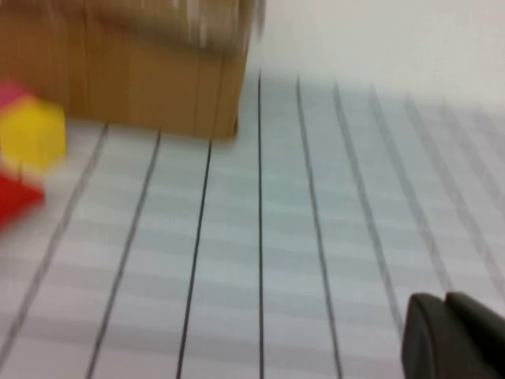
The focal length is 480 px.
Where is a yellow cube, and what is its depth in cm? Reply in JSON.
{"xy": [32, 124], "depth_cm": 35.7}
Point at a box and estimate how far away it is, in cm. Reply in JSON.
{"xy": [111, 74], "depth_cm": 40.0}
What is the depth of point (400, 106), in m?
0.589
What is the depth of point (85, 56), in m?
0.389
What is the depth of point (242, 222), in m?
0.375
